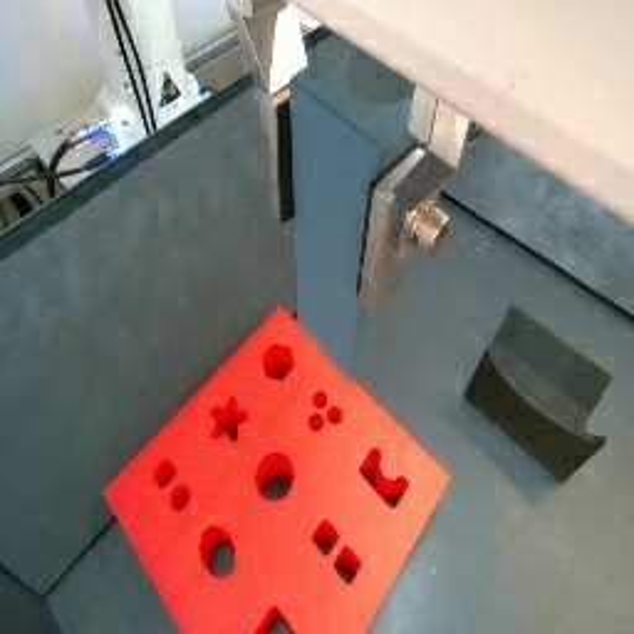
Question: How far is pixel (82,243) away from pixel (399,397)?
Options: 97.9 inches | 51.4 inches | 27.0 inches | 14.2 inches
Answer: 14.2 inches

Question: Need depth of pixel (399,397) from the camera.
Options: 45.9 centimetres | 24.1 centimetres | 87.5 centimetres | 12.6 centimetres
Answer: 45.9 centimetres

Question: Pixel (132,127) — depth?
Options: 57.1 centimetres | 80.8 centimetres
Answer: 57.1 centimetres

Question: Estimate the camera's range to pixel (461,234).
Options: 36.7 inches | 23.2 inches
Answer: 23.2 inches

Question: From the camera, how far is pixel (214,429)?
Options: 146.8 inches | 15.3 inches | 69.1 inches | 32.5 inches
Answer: 15.3 inches

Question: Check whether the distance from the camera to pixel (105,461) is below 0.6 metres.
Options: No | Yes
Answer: Yes

